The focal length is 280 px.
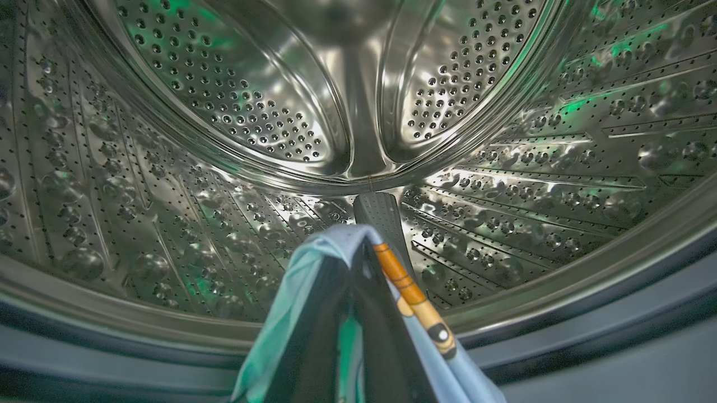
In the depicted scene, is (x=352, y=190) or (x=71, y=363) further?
(x=352, y=190)

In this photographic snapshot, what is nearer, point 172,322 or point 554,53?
point 172,322

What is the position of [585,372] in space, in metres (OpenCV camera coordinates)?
(0.112, 0.087, 0.129)

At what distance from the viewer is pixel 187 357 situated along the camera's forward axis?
0.145 m

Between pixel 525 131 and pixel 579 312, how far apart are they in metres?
0.251

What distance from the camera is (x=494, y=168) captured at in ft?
1.130

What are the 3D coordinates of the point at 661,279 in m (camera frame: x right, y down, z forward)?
(0.142, 0.039, 0.121)

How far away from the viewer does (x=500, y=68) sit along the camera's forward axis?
1.083 ft

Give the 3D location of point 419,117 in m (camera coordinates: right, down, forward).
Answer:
(0.084, -0.106, 0.375)

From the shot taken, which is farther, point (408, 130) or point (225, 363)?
point (408, 130)

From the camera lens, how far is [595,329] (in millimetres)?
132

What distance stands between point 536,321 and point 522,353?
1.9 cm

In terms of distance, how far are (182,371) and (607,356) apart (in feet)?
0.699

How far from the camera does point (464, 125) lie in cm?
38.0

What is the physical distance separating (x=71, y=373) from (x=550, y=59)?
45.3cm

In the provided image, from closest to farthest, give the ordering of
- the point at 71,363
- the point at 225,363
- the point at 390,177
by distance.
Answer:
the point at 71,363, the point at 225,363, the point at 390,177

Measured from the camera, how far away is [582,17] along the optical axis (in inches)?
10.57

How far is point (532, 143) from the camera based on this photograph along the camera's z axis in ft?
1.038

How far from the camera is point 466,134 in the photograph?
38.1cm

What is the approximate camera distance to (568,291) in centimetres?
14.8

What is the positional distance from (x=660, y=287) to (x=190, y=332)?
0.793ft

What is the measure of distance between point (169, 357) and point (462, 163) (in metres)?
0.368

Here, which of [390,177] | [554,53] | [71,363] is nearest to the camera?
[71,363]
